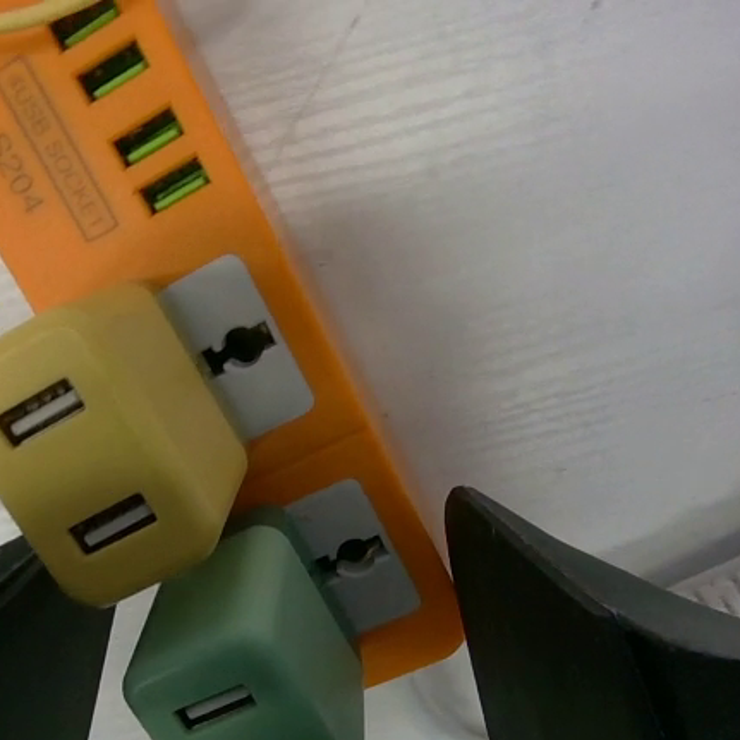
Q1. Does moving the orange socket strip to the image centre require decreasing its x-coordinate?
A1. No.

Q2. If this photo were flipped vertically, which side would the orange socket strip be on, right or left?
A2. Left.

